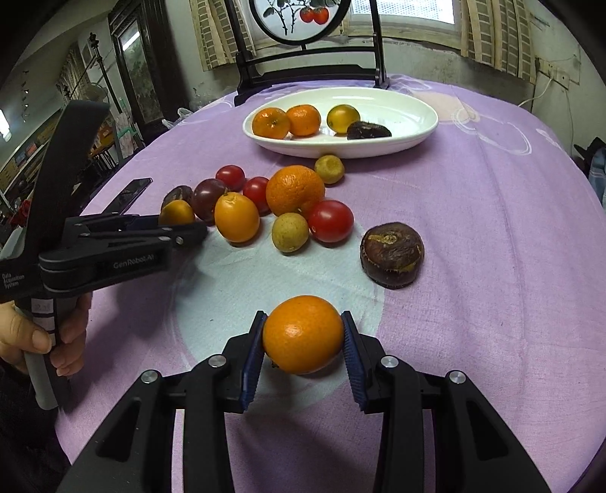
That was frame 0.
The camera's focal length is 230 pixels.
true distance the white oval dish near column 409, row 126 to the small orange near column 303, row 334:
29.7 cm.
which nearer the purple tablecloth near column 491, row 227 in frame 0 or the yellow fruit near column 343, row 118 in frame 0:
The purple tablecloth.
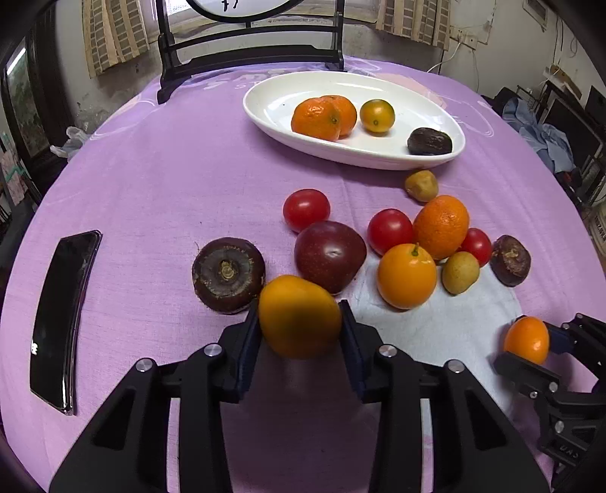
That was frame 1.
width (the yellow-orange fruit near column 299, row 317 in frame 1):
3.7 cm.
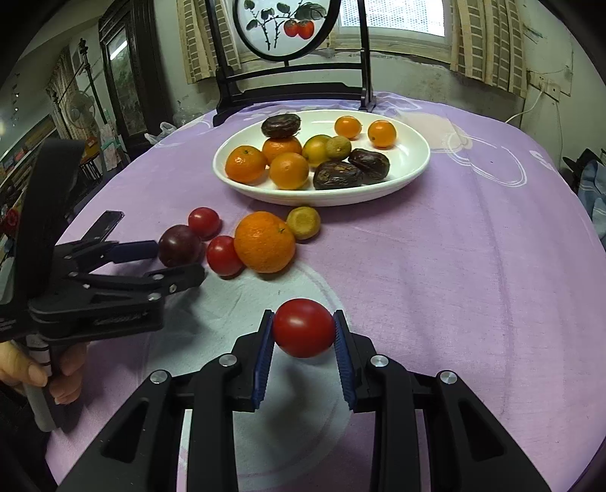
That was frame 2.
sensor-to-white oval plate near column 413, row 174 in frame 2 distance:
17.6 cm.
